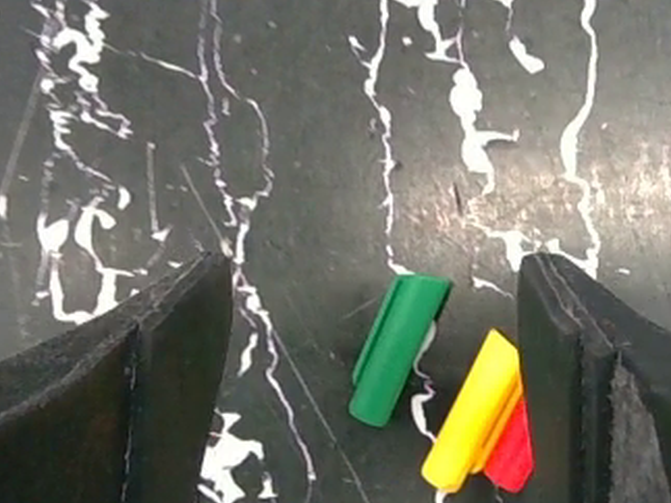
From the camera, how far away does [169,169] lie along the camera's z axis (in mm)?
241

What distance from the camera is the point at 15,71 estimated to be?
255mm

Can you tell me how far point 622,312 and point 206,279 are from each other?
6.3 centimetres

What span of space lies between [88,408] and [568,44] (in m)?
0.17

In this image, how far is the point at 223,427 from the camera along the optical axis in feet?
0.77

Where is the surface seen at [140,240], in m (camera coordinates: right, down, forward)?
(-0.056, -0.004, 0.243)

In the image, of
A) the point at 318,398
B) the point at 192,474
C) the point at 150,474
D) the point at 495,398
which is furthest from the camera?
the point at 318,398

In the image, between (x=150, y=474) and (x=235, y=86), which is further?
(x=235, y=86)

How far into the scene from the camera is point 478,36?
0.719 feet

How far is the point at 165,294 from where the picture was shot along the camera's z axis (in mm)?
119

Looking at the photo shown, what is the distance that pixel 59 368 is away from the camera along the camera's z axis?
3.64 inches

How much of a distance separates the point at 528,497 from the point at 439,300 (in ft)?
0.18

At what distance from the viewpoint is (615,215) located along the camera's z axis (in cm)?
21.0

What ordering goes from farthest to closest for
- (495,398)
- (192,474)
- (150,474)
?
1. (495,398)
2. (192,474)
3. (150,474)

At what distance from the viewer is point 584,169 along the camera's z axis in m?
0.21

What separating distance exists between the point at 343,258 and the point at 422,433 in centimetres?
5.1

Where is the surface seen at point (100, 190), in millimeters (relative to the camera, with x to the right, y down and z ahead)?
(-68, -18, 247)

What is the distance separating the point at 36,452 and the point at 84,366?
0.02 m

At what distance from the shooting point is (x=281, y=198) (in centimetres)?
23.3

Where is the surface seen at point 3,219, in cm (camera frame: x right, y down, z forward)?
(-9.9, -1.0, 25.4)

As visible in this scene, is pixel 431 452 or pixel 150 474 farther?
pixel 431 452

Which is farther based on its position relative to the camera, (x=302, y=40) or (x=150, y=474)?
(x=302, y=40)

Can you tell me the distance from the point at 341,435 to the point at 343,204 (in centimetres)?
6.3
